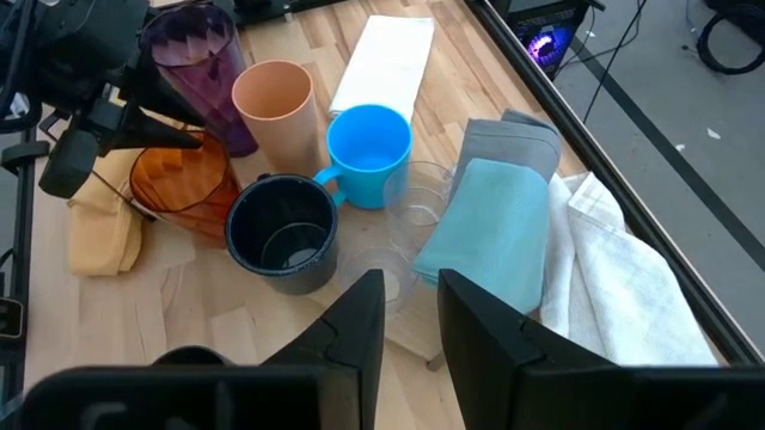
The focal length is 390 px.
1. Annotating this image, I draw a line starting at the gripper and ending at the purple cup near (189, 37). Does it head right or left?
left
2. If the image were wrongly displayed as its mirror image, which way would one look from the blue mug to find the purple cup near (189, 37), right or left?
right
